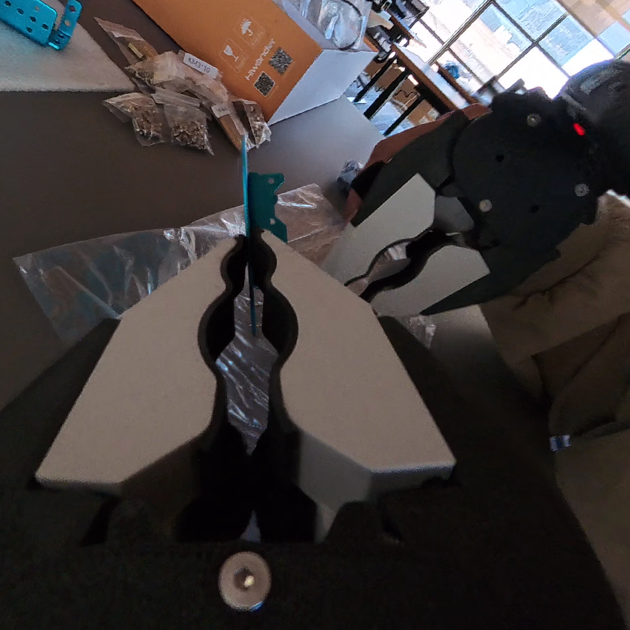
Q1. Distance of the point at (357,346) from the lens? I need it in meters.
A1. Close to 0.09 m.

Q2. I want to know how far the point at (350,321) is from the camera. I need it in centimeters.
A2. I'd estimate 10 cm.

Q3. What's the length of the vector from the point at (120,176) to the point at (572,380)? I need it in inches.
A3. ~16 in

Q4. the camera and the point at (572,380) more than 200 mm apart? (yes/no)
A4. Yes.

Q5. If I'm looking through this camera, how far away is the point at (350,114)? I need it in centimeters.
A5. About 67 cm from the camera.

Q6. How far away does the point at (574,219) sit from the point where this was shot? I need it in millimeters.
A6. 224 mm or so.

